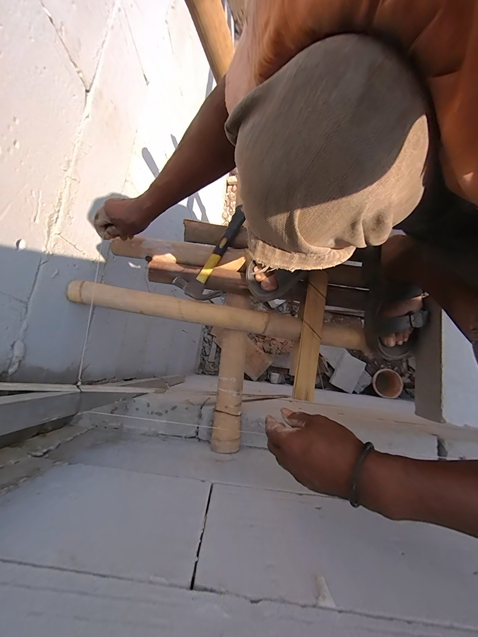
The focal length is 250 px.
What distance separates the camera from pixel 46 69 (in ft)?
1.427

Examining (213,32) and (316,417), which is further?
(213,32)

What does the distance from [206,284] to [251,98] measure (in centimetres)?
44.0

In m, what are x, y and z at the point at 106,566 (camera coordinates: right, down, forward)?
(-0.116, 0.218, 0.218)

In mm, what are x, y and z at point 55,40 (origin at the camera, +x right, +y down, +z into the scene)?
(-329, -498, 444)

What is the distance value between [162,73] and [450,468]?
1343 mm

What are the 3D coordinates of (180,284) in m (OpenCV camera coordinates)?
(-0.136, -0.080, 0.575)

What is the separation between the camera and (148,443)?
1.851ft

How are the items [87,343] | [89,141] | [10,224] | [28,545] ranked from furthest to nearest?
[87,343], [89,141], [10,224], [28,545]

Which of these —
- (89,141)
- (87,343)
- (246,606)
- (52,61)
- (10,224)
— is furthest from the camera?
(87,343)

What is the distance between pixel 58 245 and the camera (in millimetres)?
510

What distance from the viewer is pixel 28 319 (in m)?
0.461

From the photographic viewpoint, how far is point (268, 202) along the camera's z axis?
17.2 centimetres

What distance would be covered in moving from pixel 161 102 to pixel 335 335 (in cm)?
107.3

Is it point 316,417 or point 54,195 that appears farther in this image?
point 54,195

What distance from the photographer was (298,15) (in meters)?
0.149

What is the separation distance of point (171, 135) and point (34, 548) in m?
1.322

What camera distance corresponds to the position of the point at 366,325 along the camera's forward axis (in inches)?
23.14

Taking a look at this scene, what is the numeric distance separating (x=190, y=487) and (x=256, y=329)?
0.324m

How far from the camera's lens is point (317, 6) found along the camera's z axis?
140 mm

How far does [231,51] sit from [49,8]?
0.334 m

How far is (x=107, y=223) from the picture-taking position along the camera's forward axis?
0.511 m

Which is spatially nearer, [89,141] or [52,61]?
[52,61]
